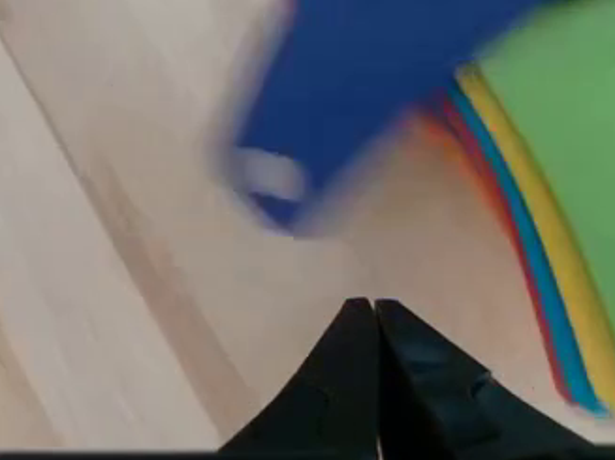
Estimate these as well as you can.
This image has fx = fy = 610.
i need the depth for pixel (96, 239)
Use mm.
It's 188 millimetres away.

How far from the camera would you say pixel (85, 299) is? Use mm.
It's 188 millimetres away.

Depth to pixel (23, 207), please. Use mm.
193 millimetres, roughly.

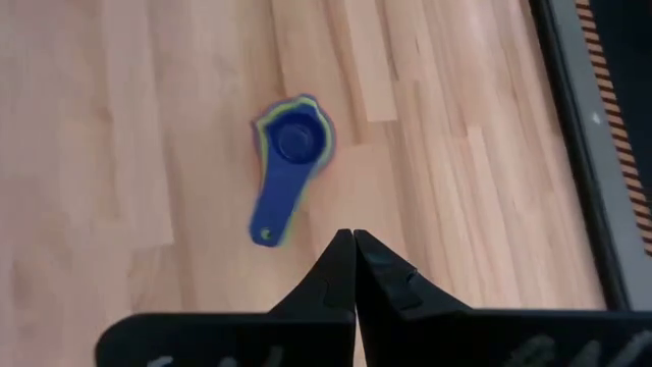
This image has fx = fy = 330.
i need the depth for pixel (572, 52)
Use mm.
It's 473 millimetres away.

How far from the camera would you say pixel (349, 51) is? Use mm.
It's 411 millimetres away.

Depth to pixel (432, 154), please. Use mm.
418 millimetres, roughly.

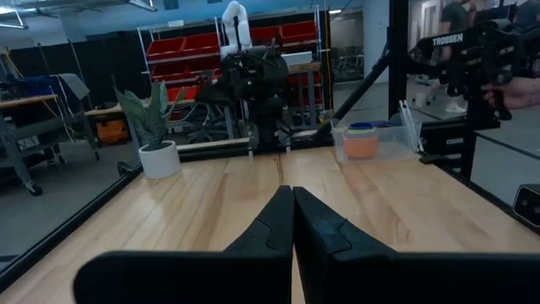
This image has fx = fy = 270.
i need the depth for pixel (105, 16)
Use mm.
It's 3805 millimetres away.

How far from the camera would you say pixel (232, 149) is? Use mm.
It's 809 millimetres away.

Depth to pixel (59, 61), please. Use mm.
3711 millimetres, roughly.

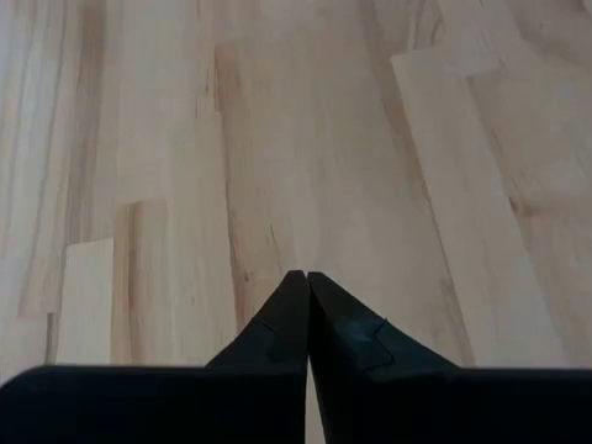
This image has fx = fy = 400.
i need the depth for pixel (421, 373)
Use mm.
It's 58 millimetres away.

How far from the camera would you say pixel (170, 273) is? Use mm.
It's 281 millimetres away.

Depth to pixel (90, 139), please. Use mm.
338 millimetres, roughly.

